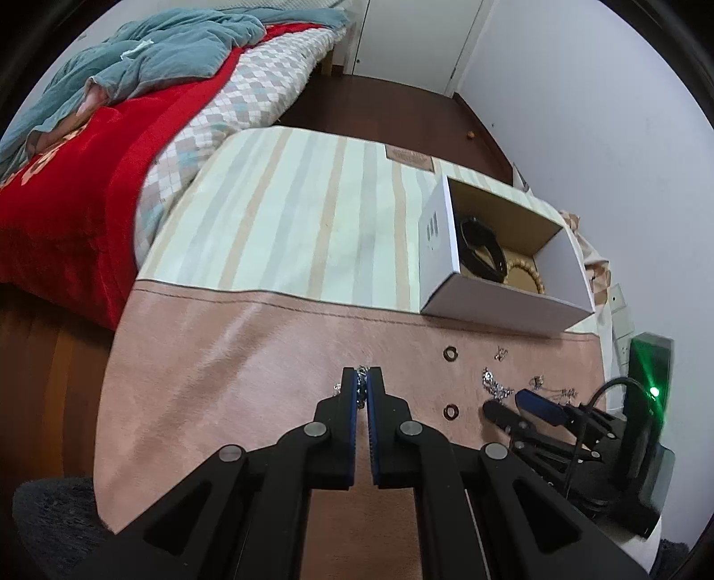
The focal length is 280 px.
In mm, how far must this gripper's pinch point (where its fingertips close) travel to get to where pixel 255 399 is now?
104

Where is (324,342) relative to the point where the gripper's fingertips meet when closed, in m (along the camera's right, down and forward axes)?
(-0.028, -0.003, 0.088)

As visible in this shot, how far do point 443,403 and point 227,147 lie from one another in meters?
0.403

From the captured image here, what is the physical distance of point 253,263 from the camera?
0.777 feet

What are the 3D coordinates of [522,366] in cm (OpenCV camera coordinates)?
(16.9, 6.6, 24.3)

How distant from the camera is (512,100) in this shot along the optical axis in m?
1.084

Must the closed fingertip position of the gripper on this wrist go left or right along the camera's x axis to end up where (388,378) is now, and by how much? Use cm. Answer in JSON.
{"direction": "right", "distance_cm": 2.4}

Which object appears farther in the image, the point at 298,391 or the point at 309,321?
the point at 309,321

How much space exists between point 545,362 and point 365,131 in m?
1.329

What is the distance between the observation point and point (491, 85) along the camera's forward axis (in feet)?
4.100

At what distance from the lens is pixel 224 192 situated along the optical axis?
26.8 centimetres

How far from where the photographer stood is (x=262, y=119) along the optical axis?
1.289 ft

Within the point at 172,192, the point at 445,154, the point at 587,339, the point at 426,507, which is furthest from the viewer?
the point at 445,154

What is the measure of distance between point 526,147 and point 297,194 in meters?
1.407

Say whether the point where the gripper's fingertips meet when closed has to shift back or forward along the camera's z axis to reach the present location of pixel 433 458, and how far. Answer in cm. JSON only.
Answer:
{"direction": "back", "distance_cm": 7.1}

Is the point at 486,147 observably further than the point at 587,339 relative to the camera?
Yes

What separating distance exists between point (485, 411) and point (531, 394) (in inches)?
2.19

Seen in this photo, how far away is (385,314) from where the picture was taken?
240 millimetres

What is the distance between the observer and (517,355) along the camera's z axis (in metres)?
0.248

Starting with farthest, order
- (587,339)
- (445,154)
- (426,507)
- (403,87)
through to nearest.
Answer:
(403,87), (445,154), (587,339), (426,507)

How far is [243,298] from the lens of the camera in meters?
0.220

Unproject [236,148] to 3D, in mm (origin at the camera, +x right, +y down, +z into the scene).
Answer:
(-168, -212, 305)

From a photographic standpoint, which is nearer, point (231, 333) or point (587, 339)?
point (231, 333)

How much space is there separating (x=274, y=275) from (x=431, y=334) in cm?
15.1

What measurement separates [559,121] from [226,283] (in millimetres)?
1433

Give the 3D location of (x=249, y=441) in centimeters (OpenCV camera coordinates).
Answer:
(-8.1, 10.2, 17.2)

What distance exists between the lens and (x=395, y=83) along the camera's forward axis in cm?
169.8
